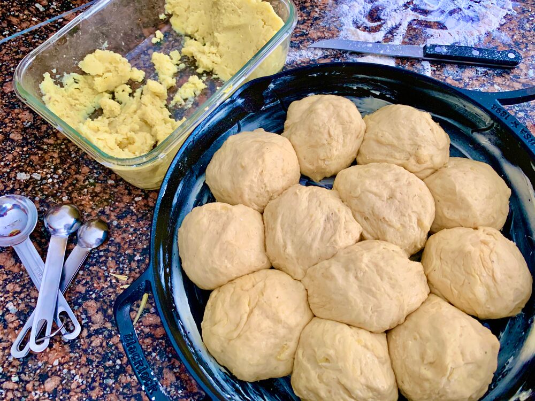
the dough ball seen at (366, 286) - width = 82 millimetres
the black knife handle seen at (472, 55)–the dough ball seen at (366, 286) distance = 274 millimetres
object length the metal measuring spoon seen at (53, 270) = 123 millimetres
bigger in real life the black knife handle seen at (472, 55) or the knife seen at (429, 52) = The knife
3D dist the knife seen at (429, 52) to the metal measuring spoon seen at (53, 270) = 389 millimetres
